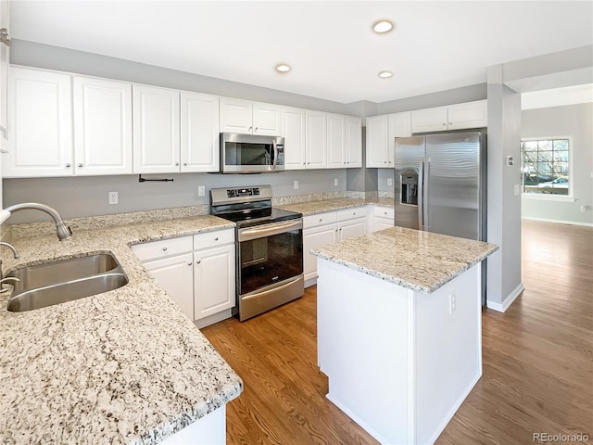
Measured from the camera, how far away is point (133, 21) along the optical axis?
222 cm

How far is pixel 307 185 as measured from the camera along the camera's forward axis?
4574 mm

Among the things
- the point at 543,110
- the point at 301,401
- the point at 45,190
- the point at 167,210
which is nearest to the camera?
the point at 301,401

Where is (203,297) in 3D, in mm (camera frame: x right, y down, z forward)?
(-830, 665, 2936)

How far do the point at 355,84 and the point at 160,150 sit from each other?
234cm

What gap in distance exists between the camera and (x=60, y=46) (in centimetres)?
261

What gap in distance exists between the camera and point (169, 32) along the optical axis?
2.39 meters

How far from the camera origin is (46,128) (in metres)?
2.36

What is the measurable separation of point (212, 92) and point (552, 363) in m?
3.81

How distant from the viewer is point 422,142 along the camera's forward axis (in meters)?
3.62

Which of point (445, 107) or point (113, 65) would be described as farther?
point (445, 107)

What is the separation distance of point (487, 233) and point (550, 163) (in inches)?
249

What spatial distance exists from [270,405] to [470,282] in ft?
4.73

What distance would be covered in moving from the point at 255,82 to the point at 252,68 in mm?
491

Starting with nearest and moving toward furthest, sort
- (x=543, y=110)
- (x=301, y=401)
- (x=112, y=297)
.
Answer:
(x=112, y=297), (x=301, y=401), (x=543, y=110)

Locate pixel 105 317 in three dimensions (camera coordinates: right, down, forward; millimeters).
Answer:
(-681, 338, 1172)

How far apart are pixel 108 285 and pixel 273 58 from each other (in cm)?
231

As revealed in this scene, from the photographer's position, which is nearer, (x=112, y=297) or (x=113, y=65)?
(x=112, y=297)

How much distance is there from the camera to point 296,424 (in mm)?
1890

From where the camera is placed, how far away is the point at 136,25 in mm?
2275

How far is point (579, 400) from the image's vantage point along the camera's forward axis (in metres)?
2.02

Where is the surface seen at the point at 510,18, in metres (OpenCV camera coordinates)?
(1.46, -1.39, 2.24)

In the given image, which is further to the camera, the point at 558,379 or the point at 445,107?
the point at 445,107
